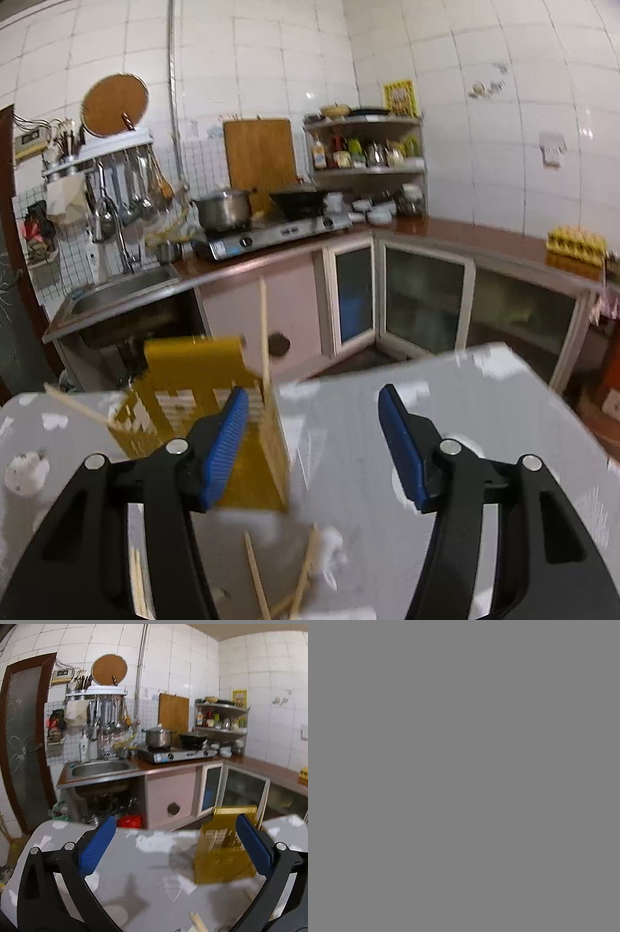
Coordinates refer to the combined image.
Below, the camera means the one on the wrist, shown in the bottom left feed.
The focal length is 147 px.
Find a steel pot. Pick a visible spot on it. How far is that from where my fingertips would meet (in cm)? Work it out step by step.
Where the fingertips would meet: pixel (174, 813), depth ~ 13.1 cm
Steel pot: pixel (159, 736), depth ~ 121.4 cm
Forward = object depth - fingertip depth = 121.4 - 13.1 = 108.3 cm
Right of the fingertips ~ -13.0 cm
Down from the fingertips ~ -36.0 cm
Total distance = sqrt(forward**2 + right**2 + down**2) = sqrt(108.3**2 + (-13.0)**2 + (-36.0)**2) = 114.9 cm
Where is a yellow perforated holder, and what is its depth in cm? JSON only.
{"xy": [222, 851], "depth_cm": 22.1}
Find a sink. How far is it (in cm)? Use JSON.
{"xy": [99, 768], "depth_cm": 102.2}
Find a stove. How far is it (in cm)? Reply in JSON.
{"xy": [174, 754], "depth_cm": 120.3}
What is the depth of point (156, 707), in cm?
150.6
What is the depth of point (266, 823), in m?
0.461
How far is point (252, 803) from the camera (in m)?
1.333
